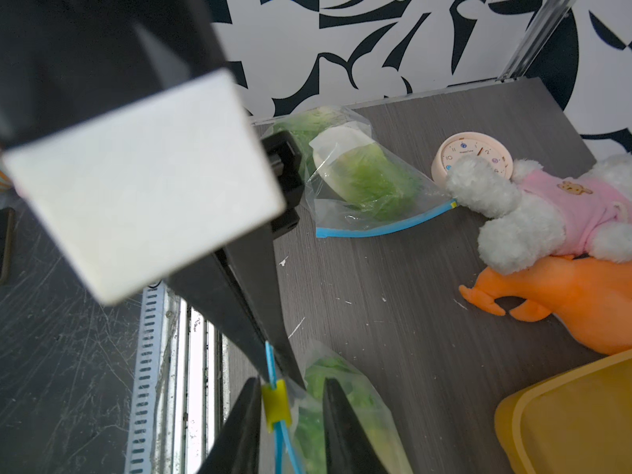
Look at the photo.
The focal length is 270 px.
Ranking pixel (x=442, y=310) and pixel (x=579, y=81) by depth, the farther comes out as pixel (x=579, y=81).
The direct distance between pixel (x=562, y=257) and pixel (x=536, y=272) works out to 47 millimeters.
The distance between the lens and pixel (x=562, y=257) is 388 millimeters.
